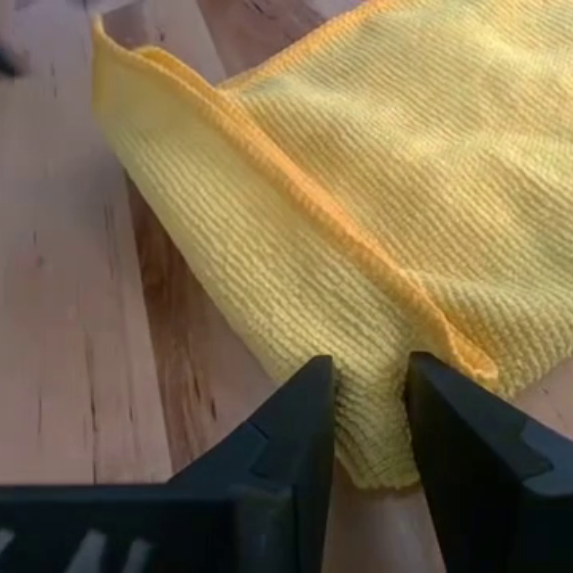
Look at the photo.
Q1. Is the cloth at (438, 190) higher or lower than the gripper's aim point in the wrist camera, and by what distance (cm)? Format: JSON Count down as positive.
A1. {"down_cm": -3.4}

Q2. Along the gripper's forward direction, how far do the fingertips have left to the cloth (cm)? Format: JSON
A2. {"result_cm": 3.1}

Q3. Which direction and how far sideways to align the fingertips with the cloth (cm)? Format: JSON Positive means right.
A3. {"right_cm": 1.6}

